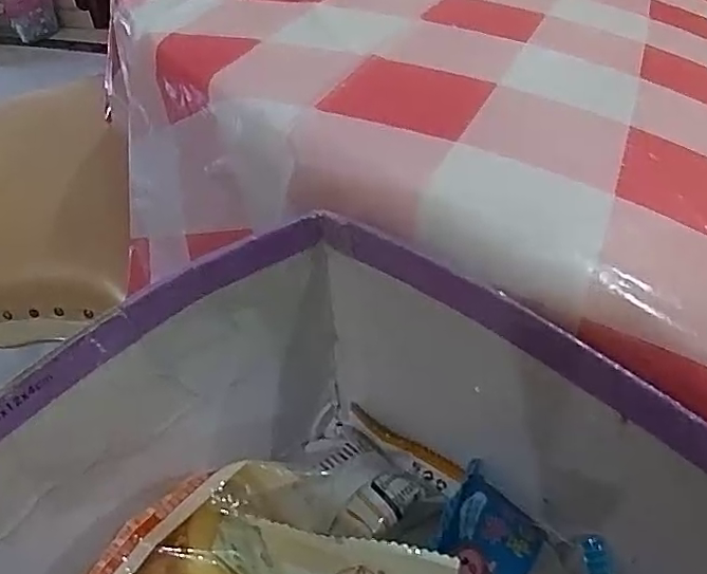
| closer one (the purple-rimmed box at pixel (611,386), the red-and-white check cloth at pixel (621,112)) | The purple-rimmed box. |
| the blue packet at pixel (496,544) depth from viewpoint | 0.209 meters. |
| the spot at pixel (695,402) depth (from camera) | 0.156 meters. |
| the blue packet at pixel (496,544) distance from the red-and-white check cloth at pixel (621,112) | 0.176 meters. |
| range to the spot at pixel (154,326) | 0.189 meters. |
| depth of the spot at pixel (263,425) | 0.250 meters. |
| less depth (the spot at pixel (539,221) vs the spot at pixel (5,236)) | The spot at pixel (539,221). |
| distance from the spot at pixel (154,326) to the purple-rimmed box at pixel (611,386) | 0.133 meters. |
